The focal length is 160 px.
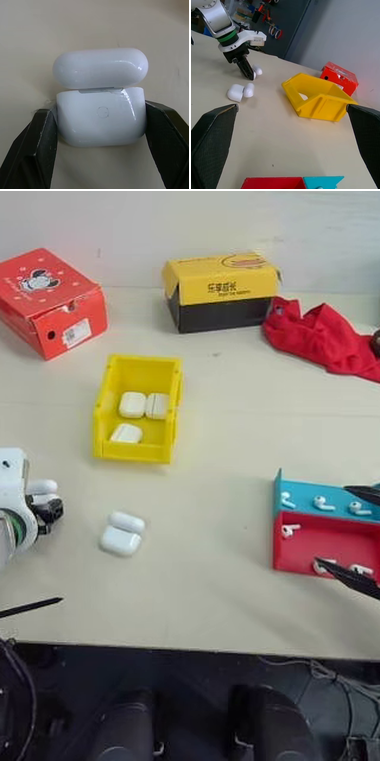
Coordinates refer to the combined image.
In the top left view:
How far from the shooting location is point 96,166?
0.307 ft

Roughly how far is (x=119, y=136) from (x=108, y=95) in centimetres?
2.2

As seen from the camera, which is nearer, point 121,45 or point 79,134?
point 79,134

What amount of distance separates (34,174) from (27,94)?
0.06 m

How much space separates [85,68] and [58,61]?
1.4 cm

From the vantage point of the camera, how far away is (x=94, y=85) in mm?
83

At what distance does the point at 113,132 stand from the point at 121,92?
2.3cm

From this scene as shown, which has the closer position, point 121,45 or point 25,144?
point 25,144

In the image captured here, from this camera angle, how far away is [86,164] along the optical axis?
0.09 m

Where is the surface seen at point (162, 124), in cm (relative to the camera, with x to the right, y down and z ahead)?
(3.2, 1.4, 7.4)

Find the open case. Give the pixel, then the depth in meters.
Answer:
(100, 114), 0.085 meters

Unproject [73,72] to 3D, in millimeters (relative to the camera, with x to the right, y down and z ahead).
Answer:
(-11, -11, 78)

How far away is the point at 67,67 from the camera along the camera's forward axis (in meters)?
0.08

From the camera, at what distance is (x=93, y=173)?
9.2cm

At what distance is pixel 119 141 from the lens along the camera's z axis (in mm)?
85

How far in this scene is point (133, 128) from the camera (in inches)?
3.32

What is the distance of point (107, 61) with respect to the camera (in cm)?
8.0
